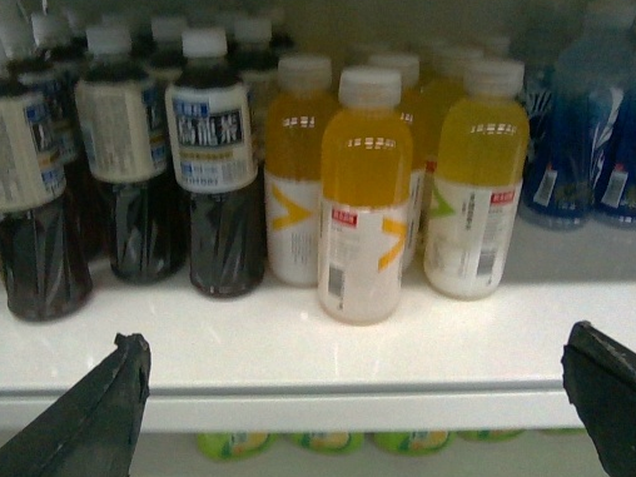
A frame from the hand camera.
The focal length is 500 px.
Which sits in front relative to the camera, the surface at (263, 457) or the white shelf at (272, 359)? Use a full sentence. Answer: Comparing the surface at (263, 457) with the white shelf at (272, 359), the nearer to the camera is the white shelf at (272, 359).
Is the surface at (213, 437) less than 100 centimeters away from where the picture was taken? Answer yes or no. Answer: yes
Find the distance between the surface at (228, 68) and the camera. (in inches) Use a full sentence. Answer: The z-distance from the camera to the surface at (228, 68) is 13.7 inches.
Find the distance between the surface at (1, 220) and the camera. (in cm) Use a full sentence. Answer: The camera is separated from the surface at (1, 220) by 33.9 centimeters.
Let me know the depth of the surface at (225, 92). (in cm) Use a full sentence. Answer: From the viewpoint of this photo, the surface at (225, 92) is 33.6 centimeters away.
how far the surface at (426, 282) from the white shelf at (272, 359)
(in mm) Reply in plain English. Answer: Straight-line distance, the surface at (426, 282) to the white shelf at (272, 359): 157 millimeters.
